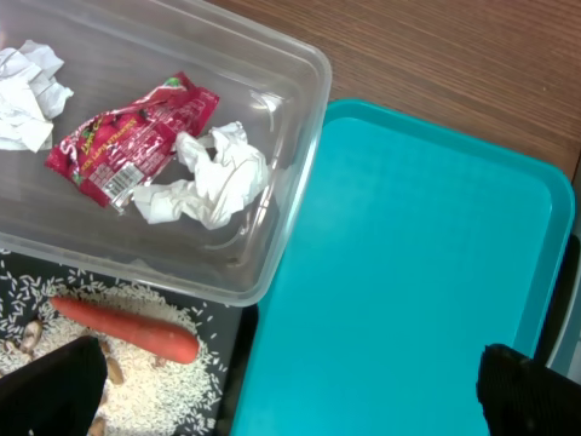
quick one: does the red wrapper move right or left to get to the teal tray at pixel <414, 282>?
Right.
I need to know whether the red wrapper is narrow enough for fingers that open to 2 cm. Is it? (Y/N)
N.
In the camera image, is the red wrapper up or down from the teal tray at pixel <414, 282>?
Up.
